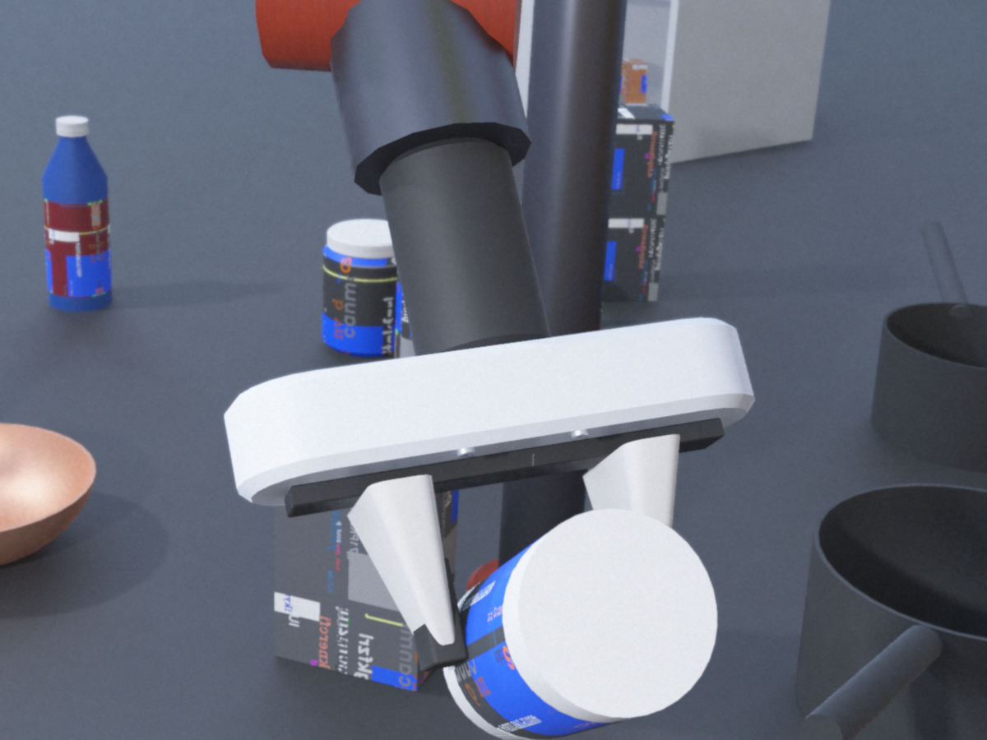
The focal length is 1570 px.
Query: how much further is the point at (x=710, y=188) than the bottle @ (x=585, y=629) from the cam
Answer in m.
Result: 1.76 m.
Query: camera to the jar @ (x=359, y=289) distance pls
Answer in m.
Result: 1.48 m.
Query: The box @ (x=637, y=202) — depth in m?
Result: 1.66 m.
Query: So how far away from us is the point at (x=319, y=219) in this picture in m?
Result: 1.92 m.
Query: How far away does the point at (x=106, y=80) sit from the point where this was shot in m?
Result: 2.55 m.
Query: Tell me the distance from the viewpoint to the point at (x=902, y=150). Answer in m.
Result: 2.40 m.
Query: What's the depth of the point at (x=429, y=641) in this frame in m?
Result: 0.43 m.
